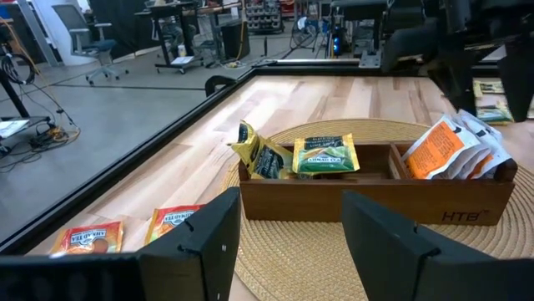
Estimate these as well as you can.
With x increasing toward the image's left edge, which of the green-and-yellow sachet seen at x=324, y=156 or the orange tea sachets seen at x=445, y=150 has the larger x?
the green-and-yellow sachet
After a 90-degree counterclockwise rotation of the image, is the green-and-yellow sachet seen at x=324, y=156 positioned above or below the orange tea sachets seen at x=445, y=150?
below
